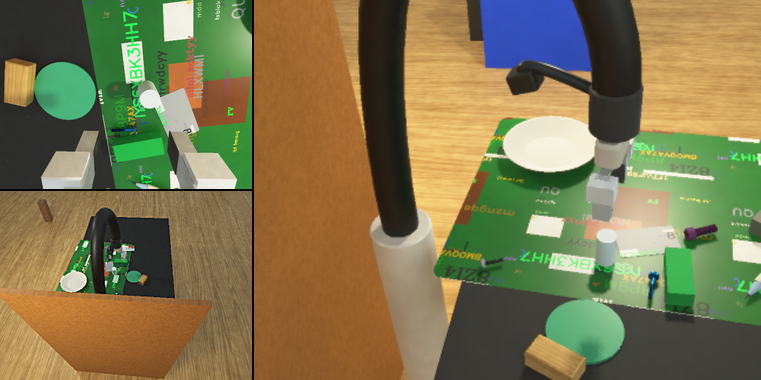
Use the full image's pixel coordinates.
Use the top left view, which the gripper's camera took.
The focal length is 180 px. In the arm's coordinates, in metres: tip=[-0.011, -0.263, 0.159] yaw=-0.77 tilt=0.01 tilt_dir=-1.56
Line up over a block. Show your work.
Block: at (138, 146)
Going straight down, the gripper lands at: (130, 92)
Offset right in the image ≈ 0.014 m
Offset up in the image ≈ -0.086 m
Image right, in the arm's axes = (cos(yaw), sin(yaw)) = (cos(-0.77), sin(-0.77)) = (0.718, -0.696)
Image up, in the arm's axes = (-sin(yaw), cos(yaw)) = (0.696, 0.718)
Move = offset right * image right + offset up * image up = 0.014 * (0.718, -0.696) + (-0.086) * (0.696, 0.718) = (-0.050, -0.071) m
New position = tip + move = (-0.011, -0.263) + (-0.050, -0.071) = (-0.061, -0.334) m
Length of the move = sqrt((-0.050)^2 + (-0.071)^2) = 0.087 m
Lined up to begin with (within 0.02 m)? 0.087 >= 0.02, so no
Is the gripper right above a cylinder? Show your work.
Cylinder: at (148, 94)
Going straight down, the gripper lands at: (130, 92)
Offset right in the image ≈ 0.023 m
Offset up in the image ≈ 0.012 m
Image right, in the arm's axes = (cos(yaw), sin(yaw)) = (cos(-0.77), sin(-0.77)) = (0.718, -0.696)
Image up, in the arm's axes = (-sin(yaw), cos(yaw)) = (0.696, 0.718)
Move = offset right * image right + offset up * image up = 0.023 * (0.718, -0.696) + 0.012 * (0.696, 0.718) = (0.025, -0.007) m
New position = tip + move = (-0.011, -0.263) + (0.025, -0.007) = (0.014, -0.270) m
Length of the move = sqrt(0.025^2 + (-0.007)^2) = 0.026 m
Lined up (within 0.02 m)? 0.026 >= 0.02, so no
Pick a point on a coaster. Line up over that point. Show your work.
Coaster: at (65, 90)
Going straight down, the gripper lands at: (130, 92)
Offset right in the image ≈ -0.103 m
Offset up in the image ≈ 0.002 m
Image right, in the arm's axes = (cos(yaw), sin(yaw)) = (cos(-0.77), sin(-0.77)) = (0.718, -0.696)
Image up, in the arm's axes = (-sin(yaw), cos(yaw)) = (0.696, 0.718)
Move = offset right * image right + offset up * image up = -0.103 * (0.718, -0.696) + 0.002 * (0.696, 0.718) = (-0.073, 0.073) m
New position = tip + move = (-0.011, -0.263) + (-0.073, 0.073) = (-0.084, -0.190) m
Length of the move = sqrt((-0.073)^2 + 0.073^2) = 0.103 m
Lined up to begin with (within 0.02 m)? 0.103 >= 0.02, so no
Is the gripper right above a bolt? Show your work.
Bolt: at (125, 129)
Going straight down, the gripper lands at: (130, 92)
Offset right in the image ≈ -0.008 m
Offset up in the image ≈ -0.064 m
Image right, in the arm's axes = (cos(yaw), sin(yaw)) = (cos(-0.77), sin(-0.77)) = (0.718, -0.696)
Image up, in the arm's axes = (-sin(yaw), cos(yaw)) = (0.696, 0.718)
Move = offset right * image right + offset up * image up = -0.008 * (0.718, -0.696) + (-0.064) * (0.696, 0.718) = (-0.050, -0.040) m
New position = tip + move = (-0.011, -0.263) + (-0.050, -0.040) = (-0.061, -0.303) m
Length of the move = sqrt((-0.050)^2 + (-0.040)^2) = 0.064 m
Lined up (within 0.02 m)? 0.064 >= 0.02, so no
